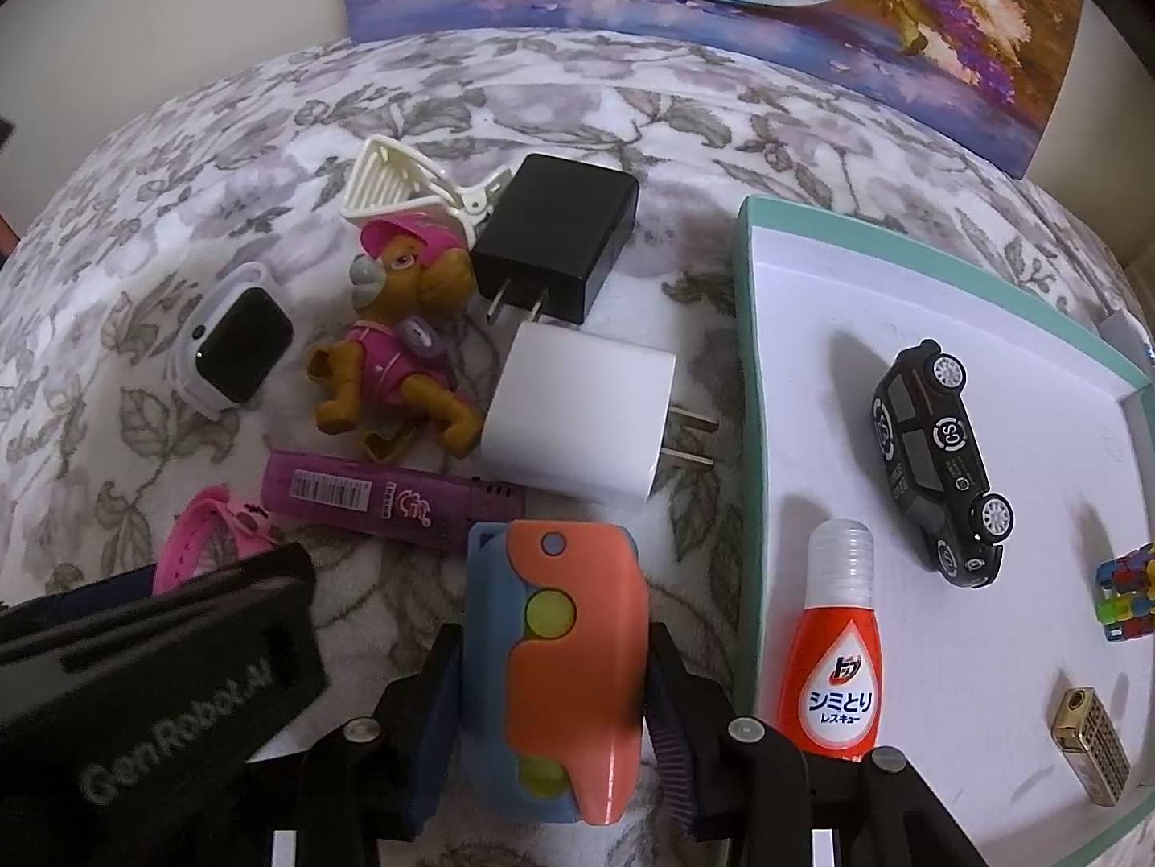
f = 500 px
How wide is the blue-and-orange toy located at (558, 599) from the gripper's point of view? -> around 3.9 centimetres
Estimate depth: the blue-and-orange toy located at (558, 599). -> around 10.1 centimetres
Kindly provide the distance between the black toy car located at (938, 479) and the blue-and-orange toy located at (558, 599). -> around 10.6 centimetres
